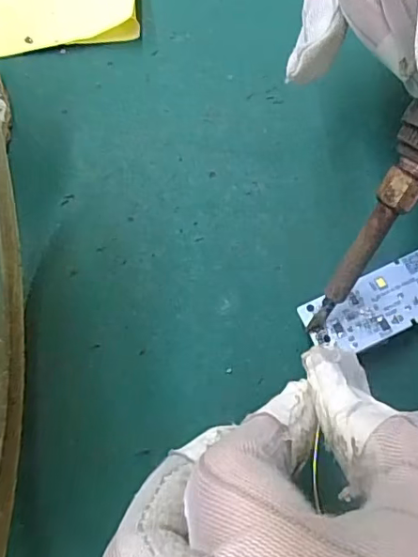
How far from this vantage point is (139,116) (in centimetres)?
24.1

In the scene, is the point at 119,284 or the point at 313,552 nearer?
the point at 313,552

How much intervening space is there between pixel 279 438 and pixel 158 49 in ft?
0.645

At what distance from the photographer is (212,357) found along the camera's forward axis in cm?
20.1

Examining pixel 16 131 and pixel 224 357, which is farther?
pixel 16 131

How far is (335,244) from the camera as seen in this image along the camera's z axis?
0.205 meters

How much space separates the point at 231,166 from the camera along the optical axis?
0.223 m

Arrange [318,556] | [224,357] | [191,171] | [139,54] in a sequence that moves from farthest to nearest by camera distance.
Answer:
1. [139,54]
2. [191,171]
3. [224,357]
4. [318,556]

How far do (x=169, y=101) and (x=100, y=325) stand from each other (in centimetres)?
10.6

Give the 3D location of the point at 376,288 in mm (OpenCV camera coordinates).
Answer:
(61, 3, 188)

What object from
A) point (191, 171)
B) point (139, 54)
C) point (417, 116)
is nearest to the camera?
point (417, 116)

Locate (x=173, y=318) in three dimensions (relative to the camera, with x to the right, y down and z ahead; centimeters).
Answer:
(-1.3, 1.4, 20.9)

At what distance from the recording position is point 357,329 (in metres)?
0.184

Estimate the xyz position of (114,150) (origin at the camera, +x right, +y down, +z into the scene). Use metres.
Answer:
(-0.042, -0.059, 0.237)

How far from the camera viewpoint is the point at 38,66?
26.0 centimetres

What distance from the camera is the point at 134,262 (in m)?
0.219

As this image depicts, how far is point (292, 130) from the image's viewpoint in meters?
0.225

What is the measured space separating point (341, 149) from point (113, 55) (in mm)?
124

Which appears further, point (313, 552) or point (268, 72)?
point (268, 72)

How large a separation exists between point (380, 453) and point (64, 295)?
0.141 metres

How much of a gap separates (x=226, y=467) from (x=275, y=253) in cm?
10.5

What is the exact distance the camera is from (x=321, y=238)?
20.8 centimetres

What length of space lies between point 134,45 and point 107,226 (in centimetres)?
9.8
